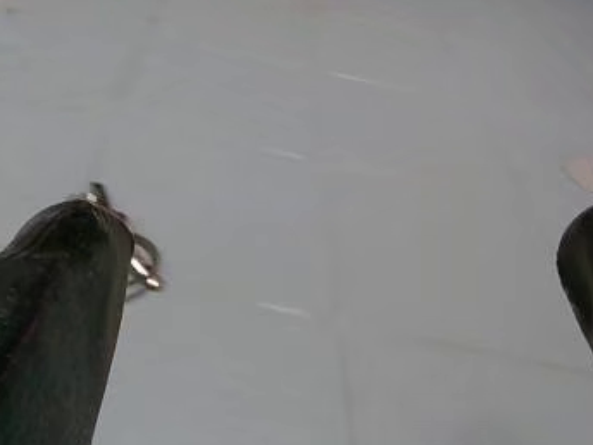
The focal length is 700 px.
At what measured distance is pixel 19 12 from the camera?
0.44 m

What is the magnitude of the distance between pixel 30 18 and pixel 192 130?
15.8cm

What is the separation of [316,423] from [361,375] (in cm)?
2.8

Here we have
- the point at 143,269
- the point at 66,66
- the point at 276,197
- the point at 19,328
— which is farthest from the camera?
the point at 66,66

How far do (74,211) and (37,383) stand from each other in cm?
3.0

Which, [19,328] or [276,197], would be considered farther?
[276,197]

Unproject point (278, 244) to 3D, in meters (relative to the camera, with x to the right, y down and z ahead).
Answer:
(-0.007, 0.009, 0.296)

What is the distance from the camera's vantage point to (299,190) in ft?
1.08

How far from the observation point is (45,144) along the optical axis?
0.33 meters

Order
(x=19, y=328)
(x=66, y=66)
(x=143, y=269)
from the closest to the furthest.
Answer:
(x=19, y=328) → (x=143, y=269) → (x=66, y=66)

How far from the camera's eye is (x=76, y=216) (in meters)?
0.09

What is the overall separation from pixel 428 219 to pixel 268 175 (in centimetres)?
8.0

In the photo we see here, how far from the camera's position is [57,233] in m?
0.09

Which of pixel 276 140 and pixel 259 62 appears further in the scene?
pixel 259 62

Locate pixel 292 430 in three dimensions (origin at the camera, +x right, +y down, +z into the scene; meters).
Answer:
(-0.001, 0.066, 0.223)

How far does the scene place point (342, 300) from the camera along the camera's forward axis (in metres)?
0.27

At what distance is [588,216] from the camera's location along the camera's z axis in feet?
0.32

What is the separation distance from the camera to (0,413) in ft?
0.20

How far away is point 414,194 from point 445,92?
0.13 m

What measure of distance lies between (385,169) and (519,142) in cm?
10.4

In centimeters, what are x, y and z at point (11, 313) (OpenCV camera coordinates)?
(-2.7, 0.9, 6.7)

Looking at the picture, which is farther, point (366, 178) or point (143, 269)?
point (366, 178)

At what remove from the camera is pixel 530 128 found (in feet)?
1.41
